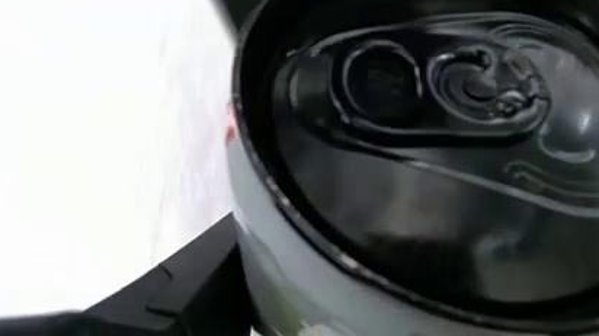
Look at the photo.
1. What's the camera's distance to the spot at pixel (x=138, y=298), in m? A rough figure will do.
0.07 metres
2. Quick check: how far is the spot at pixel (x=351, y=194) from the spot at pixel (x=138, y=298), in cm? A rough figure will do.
3 centimetres
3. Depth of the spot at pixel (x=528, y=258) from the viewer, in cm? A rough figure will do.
6 centimetres
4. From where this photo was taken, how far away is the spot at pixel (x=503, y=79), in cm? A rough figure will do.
7 centimetres
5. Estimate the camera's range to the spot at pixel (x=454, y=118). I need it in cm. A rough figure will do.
7 centimetres
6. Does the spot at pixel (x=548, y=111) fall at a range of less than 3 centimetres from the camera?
no
